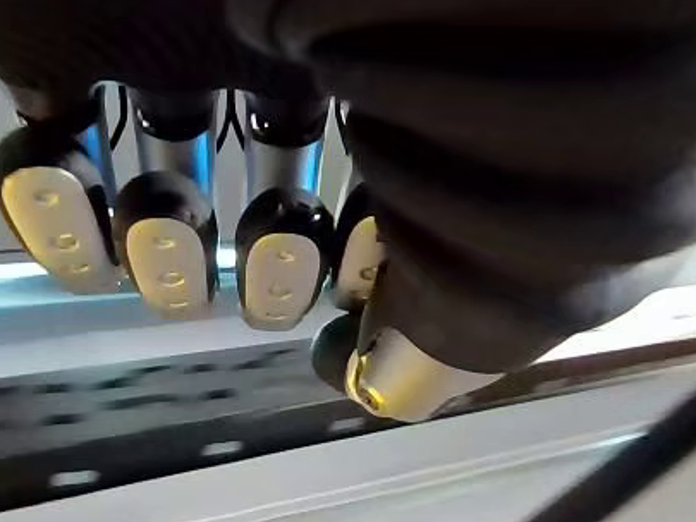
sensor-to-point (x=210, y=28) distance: 7 centimeters
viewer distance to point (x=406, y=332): 10 centimeters
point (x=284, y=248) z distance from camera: 12 centimeters
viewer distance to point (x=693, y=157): 6 centimeters
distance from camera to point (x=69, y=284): 12 centimeters
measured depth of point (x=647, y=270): 7 centimeters
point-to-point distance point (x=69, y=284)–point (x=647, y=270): 12 centimeters
